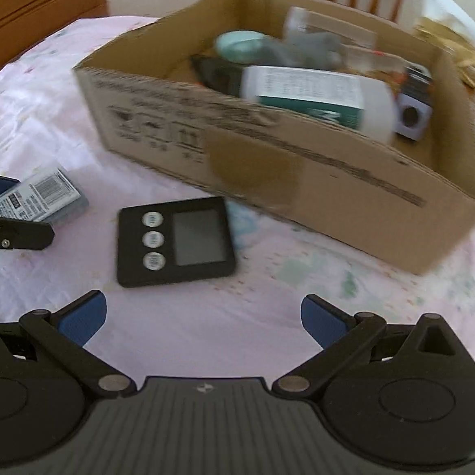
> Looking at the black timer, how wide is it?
~6.6 centimeters.
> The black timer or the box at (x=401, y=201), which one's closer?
The box.
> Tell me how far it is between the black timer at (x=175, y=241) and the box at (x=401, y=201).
~12.3 centimeters.
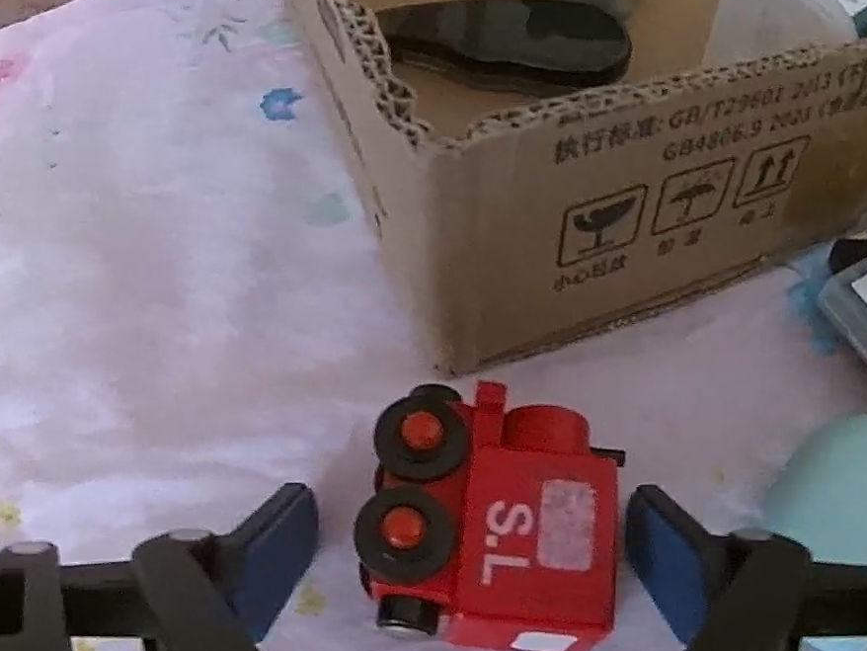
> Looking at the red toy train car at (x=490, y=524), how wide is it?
~4.7 centimeters.
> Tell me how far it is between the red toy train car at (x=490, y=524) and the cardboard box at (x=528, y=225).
~5.7 centimeters.
